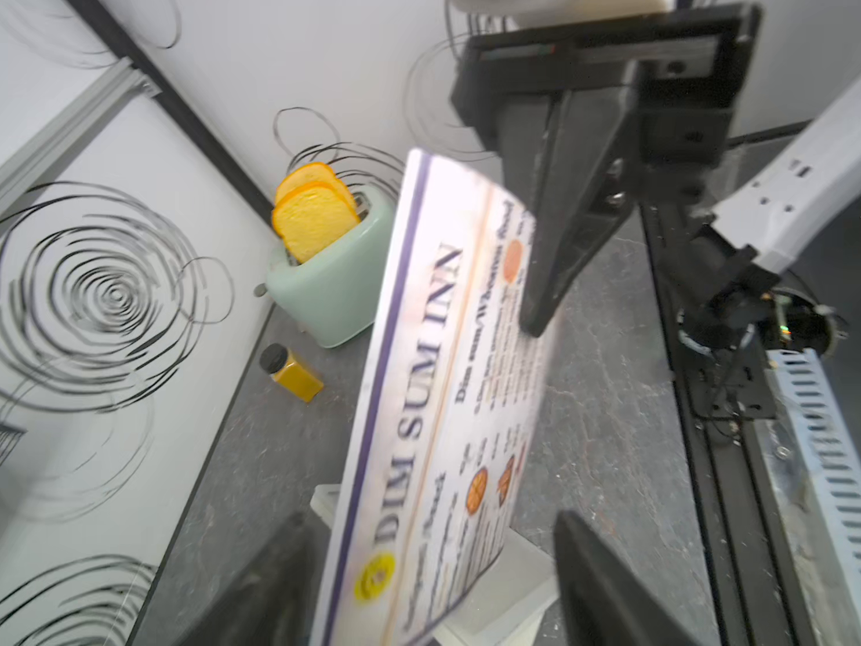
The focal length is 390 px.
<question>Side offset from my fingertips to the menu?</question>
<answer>8 millimeters right</answer>
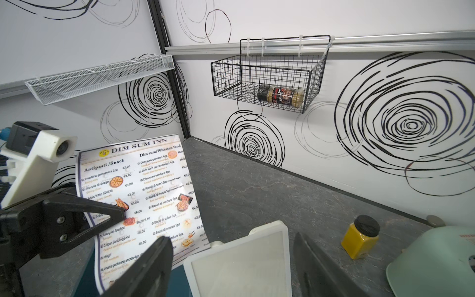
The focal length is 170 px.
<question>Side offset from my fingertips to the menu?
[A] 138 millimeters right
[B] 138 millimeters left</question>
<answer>B</answer>
